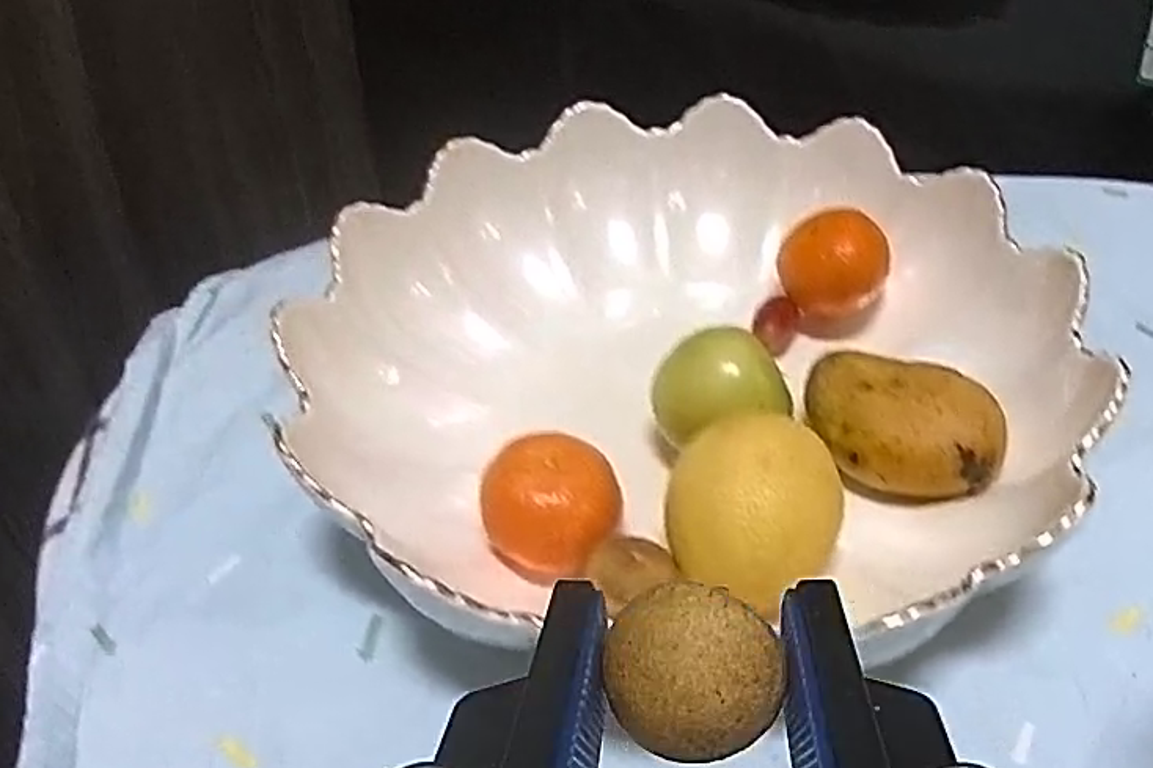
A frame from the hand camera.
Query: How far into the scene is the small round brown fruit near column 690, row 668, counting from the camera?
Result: About 10.7 cm
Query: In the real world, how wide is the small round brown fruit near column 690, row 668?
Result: About 2.2 cm
